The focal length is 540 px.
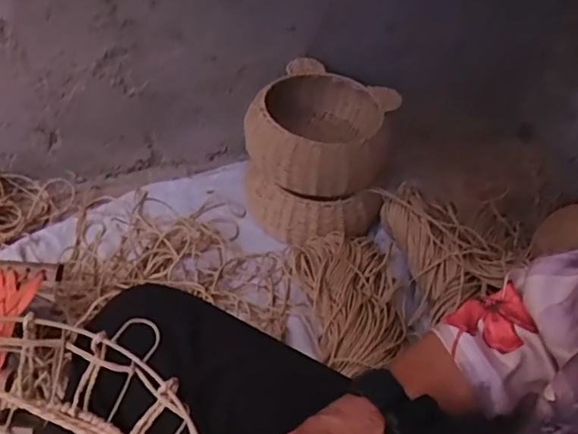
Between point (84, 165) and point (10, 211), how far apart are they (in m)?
0.211

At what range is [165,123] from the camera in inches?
52.21

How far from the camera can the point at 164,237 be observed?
1.150m

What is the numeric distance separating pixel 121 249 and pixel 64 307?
192 millimetres

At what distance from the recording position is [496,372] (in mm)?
350

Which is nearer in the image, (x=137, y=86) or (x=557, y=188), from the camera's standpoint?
(x=137, y=86)

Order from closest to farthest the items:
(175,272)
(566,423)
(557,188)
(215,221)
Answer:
(566,423), (175,272), (215,221), (557,188)

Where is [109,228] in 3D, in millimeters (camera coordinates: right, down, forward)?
(-393, 26, 1189)

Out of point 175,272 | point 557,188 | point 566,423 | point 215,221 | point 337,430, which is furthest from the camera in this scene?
point 557,188

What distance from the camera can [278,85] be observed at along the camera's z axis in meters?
1.262

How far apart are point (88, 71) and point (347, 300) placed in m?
0.729

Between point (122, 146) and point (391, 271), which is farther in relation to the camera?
point (122, 146)

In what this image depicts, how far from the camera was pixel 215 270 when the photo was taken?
114.0cm

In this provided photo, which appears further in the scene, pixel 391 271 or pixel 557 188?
pixel 557 188

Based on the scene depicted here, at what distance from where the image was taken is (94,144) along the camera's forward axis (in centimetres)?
129.5

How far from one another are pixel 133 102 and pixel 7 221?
380 mm

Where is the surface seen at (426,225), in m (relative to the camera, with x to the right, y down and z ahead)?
(0.286, 0.018, 1.128)

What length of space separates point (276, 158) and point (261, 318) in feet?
1.074

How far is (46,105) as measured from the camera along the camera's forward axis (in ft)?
3.886

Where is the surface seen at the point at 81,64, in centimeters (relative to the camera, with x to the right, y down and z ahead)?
(-44.1, -32.5, 115.3)

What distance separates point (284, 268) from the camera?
44.32 inches

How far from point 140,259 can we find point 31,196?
33.8 cm

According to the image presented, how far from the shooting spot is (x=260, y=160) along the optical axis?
1181 millimetres
